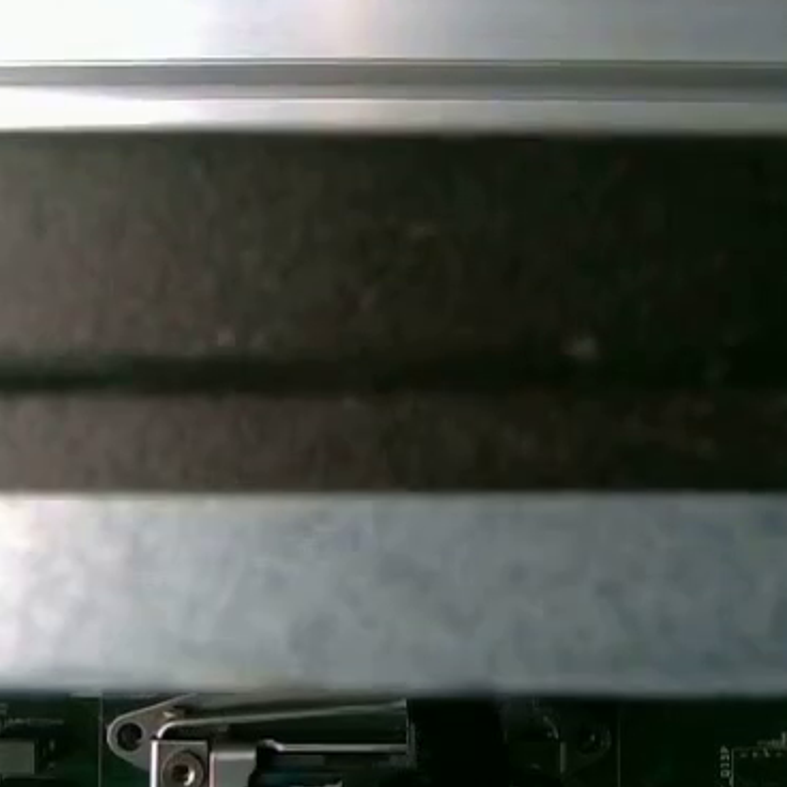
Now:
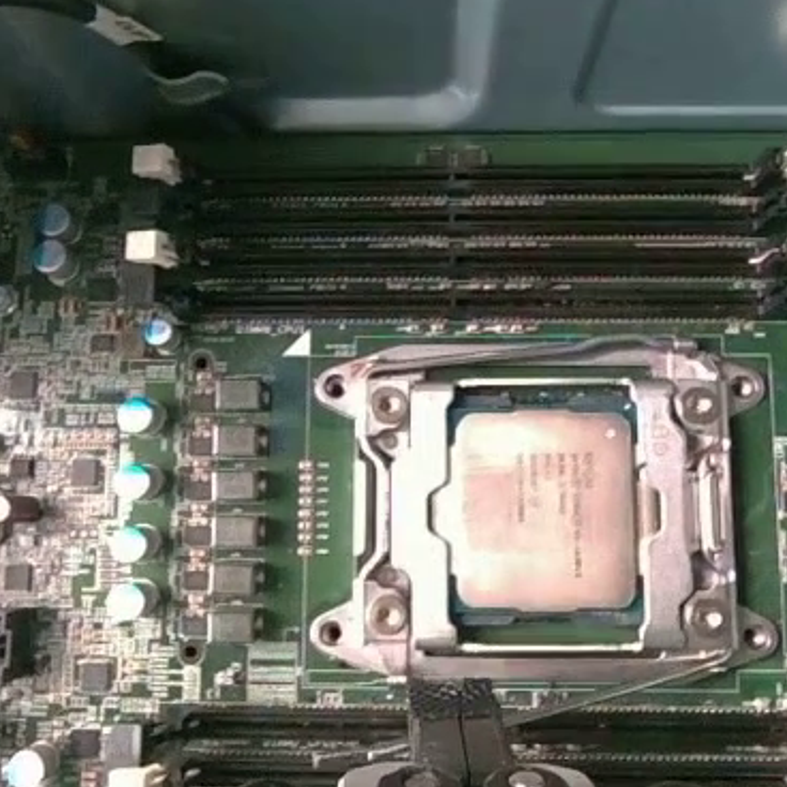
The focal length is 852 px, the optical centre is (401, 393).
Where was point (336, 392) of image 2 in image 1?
[130, 743]
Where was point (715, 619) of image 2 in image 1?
out of view
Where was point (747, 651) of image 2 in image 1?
out of view
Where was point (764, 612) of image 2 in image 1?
out of view
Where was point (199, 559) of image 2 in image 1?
out of view
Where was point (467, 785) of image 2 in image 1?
on the gripper
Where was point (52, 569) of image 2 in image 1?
out of view
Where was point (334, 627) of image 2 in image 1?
out of view
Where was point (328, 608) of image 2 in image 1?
out of view
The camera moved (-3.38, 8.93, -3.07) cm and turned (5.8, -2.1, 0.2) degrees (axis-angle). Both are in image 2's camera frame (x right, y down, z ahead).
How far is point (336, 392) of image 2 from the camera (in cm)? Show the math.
Same point in image 1: (130, 743)
Lens distortion: small
Without the rotation = (130, 743) rotated by (-5.8, 2.1, -0.2) degrees = (153, 845)
Shift in y = 845 − 392 = 453 px
Pixels from centre = 845 − 393 = 452 px
Depth = (focal length × move down − pixels from centre × move ahead) / shift = (852 × 8.93 − 452 × (-3.07)) / 453 = (7608.36 − (-1387.64)) / 453 = 8996 / 453 = 19.9 cm
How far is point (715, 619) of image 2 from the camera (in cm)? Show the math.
Same point in image 1: out of view, so can't triangulate
Estimated depth ≈ 18.3 cm
